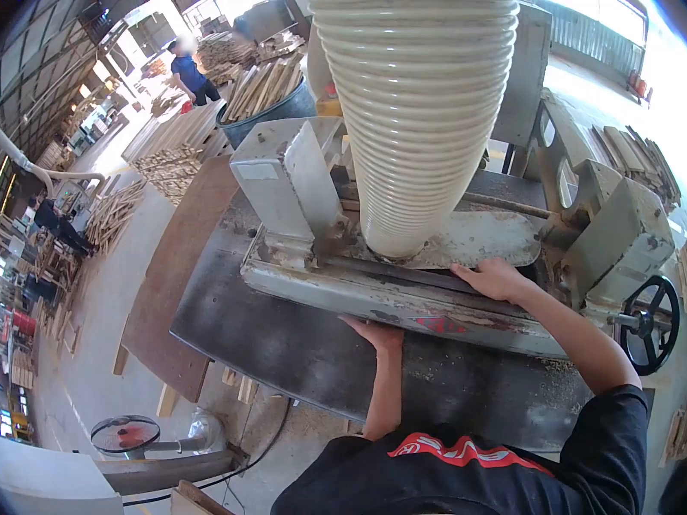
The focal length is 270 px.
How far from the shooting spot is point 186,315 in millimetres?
776

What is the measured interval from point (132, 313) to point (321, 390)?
1.043 metres

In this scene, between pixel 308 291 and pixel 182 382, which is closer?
pixel 308 291

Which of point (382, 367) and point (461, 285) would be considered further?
point (382, 367)

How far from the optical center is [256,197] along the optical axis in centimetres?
41.0

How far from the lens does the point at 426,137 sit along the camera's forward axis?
0.154m

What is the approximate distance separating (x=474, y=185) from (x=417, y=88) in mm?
770

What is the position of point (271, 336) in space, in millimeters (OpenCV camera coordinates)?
(-199, 215, 685)

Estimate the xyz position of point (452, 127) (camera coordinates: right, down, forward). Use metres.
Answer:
(0.069, -0.083, 0.143)

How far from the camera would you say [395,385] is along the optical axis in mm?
482

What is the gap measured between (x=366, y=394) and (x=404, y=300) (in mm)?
263

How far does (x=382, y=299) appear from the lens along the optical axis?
1.574ft

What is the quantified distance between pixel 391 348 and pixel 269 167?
16.44 inches

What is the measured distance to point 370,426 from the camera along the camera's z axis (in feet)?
1.348

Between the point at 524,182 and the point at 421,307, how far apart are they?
658 millimetres

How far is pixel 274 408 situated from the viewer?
1.325m

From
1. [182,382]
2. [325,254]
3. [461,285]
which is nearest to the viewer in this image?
[461,285]

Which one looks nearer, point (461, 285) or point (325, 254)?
point (461, 285)

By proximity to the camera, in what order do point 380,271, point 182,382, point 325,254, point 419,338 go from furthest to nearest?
point 182,382 > point 419,338 > point 325,254 > point 380,271

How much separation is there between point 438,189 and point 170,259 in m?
1.210

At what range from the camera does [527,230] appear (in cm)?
45.9

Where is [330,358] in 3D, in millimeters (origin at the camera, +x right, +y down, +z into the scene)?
(-31, 248, 621)

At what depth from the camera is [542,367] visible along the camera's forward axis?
0.474 m
